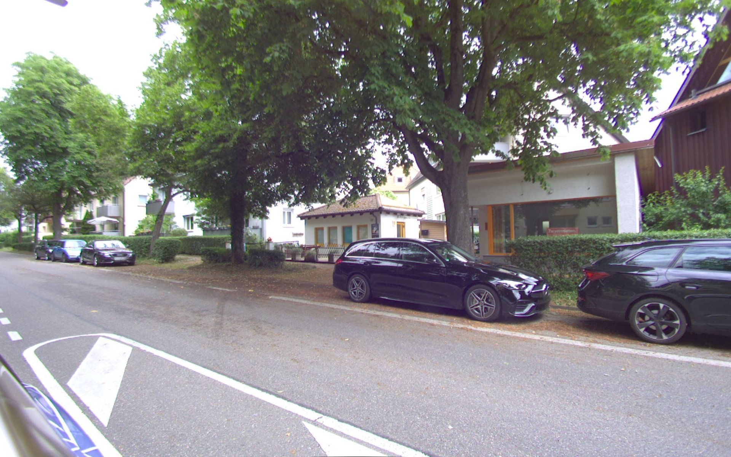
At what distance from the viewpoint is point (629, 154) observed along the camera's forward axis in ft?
38.3

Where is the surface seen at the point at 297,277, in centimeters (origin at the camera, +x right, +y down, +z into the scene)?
(-236, 183, 1437)

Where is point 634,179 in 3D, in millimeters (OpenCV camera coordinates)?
(8405, -1424, 11641)

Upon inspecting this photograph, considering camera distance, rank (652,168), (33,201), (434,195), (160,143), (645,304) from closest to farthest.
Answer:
(645,304) < (652,168) < (160,143) < (434,195) < (33,201)

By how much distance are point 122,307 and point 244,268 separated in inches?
311

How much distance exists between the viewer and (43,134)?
29.1 m

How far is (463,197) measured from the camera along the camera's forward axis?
10.0 meters

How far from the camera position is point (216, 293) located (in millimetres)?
9936

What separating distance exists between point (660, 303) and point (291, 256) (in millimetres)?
18083

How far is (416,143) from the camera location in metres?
10.9

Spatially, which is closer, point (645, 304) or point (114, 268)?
point (645, 304)

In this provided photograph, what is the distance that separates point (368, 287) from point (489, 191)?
340 inches

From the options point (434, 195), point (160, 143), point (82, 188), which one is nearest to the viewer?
point (160, 143)

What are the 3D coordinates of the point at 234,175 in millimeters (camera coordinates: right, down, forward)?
(-5558, -2222, 16845)

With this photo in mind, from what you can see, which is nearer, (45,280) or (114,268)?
(45,280)

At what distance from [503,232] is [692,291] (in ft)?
37.2

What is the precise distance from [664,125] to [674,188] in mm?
3244

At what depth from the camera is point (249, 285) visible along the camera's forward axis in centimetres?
1170

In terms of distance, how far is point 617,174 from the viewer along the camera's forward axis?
1229 centimetres

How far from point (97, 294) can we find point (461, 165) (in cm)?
1018

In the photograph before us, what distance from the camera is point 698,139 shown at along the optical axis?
42.7 ft

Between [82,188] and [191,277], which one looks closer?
[191,277]

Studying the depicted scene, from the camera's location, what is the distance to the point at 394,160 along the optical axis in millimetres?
15540
